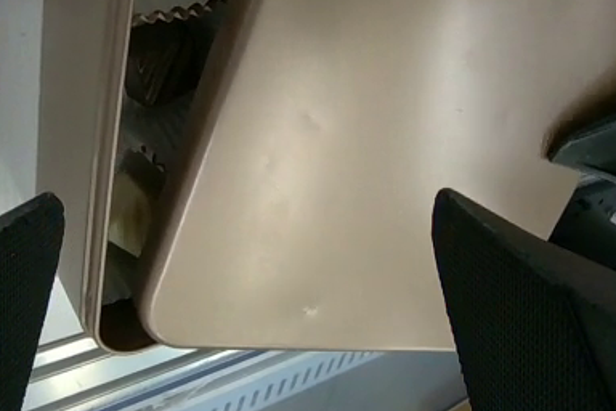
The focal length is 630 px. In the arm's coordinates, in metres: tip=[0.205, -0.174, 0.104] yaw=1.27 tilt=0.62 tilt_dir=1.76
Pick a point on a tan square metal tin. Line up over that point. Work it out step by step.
Tan square metal tin: pixel (71, 56)
Where the gripper would land: (92, 43)
Error right in the image: about -0.015 m
Error up in the image: about 0.012 m (as if seen from straight overhead; perspective puts the point's pixel below the landing spot)
Image right, in the arm's axes = (cos(yaw), sin(yaw)) = (cos(1.27), sin(1.27)) = (0.296, 0.955)
Image up, in the arm's axes = (-sin(yaw), cos(yaw)) = (-0.955, 0.296)
Move = error right * image right + error up * image up = -0.015 * (0.296, 0.955) + 0.012 * (-0.955, 0.296) = (-0.016, -0.011) m
Goal = tip + move = (0.205, -0.174) + (-0.016, -0.011) = (0.189, -0.185) m
Distance to move = sqrt((-0.016)^2 + (-0.011)^2) = 0.019 m
Lined up already (within 0.02 m)? 0.019 < 0.02, so yes
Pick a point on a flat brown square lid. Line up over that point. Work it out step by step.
Flat brown square lid: pixel (416, 103)
Where the gripper would land: (92, 43)
Error right in the image: about 0.091 m
Error up in the image: about -0.020 m
Image right, in the arm's axes = (cos(yaw), sin(yaw)) = (cos(1.27), sin(1.27)) = (0.296, 0.955)
Image up, in the arm's axes = (-sin(yaw), cos(yaw)) = (-0.955, 0.296)
Move = error right * image right + error up * image up = 0.091 * (0.296, 0.955) + (-0.020) * (-0.955, 0.296) = (0.046, 0.081) m
Goal = tip + move = (0.205, -0.174) + (0.046, 0.081) = (0.251, -0.093) m
Distance to move = sqrt(0.046^2 + 0.081^2) = 0.093 m
Lined up already (within 0.02 m)? 0.093 >= 0.02, so no
